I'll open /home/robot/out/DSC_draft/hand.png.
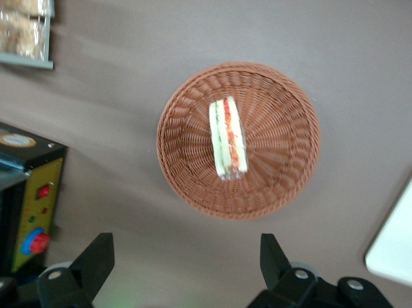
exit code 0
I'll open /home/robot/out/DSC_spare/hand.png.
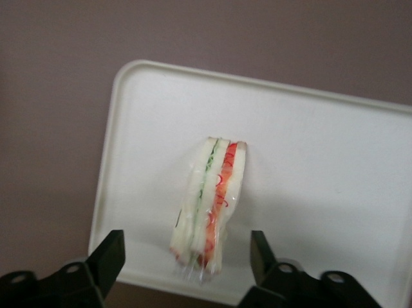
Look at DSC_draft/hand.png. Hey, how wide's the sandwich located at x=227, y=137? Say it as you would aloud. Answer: Five centimetres.
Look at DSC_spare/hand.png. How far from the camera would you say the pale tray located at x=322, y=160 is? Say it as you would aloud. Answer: Twenty-nine centimetres.
